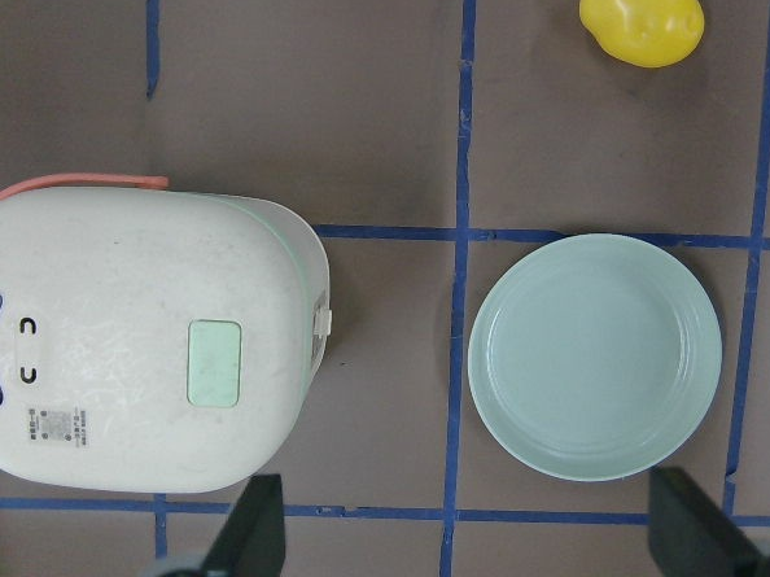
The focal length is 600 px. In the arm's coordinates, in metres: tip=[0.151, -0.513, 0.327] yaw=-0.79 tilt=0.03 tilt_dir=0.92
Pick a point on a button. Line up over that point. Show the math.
Button: at (217, 363)
Going straight down, the gripper lands at: (435, 311)
Offset right in the picture: about -0.115 m
Offset up in the picture: about 0.001 m
Picture right, in the arm's axes = (cos(yaw), sin(yaw)) = (cos(-0.79), sin(-0.79)) = (0.704, -0.710)
Picture up, in the arm's axes = (-sin(yaw), cos(yaw)) = (0.710, 0.704)
Move = offset right * picture right + offset up * picture up = -0.115 * (0.704, -0.710) + 0.001 * (0.710, 0.704) = (-0.080, 0.082) m
New position = tip + move = (0.151, -0.513) + (-0.080, 0.082) = (0.071, -0.431) m
Length of the move = sqrt((-0.080)^2 + 0.082^2) = 0.115 m
Lined up to begin with (within 0.02 m)? 0.115 >= 0.02, so no
